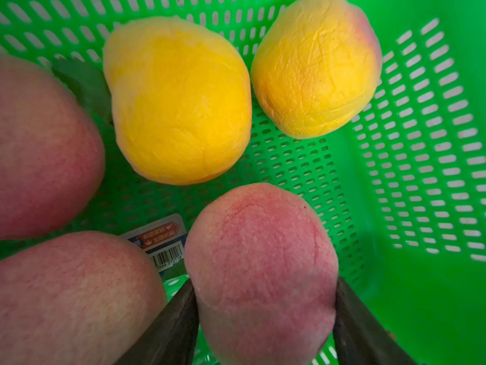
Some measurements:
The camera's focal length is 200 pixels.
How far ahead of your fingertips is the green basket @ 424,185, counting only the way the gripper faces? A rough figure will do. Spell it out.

fifty-eight millimetres

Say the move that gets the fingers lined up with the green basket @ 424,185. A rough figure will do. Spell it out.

one hundred eleven millimetres to the right, then twenty millimetres up

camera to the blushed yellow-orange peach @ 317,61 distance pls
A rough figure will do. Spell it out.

one hundred millimetres

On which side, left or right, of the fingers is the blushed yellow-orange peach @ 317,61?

right

